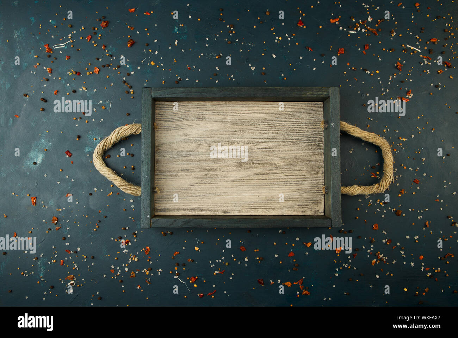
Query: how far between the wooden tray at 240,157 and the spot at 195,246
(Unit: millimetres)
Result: about 150 mm
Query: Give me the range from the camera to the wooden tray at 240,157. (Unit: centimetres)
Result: about 44.4 cm
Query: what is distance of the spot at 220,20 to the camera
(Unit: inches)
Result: about 18.6 in
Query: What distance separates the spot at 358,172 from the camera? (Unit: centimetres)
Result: about 46.9 cm
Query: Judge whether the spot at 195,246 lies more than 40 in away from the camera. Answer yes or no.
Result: no
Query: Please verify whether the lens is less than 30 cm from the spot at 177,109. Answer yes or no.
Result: no
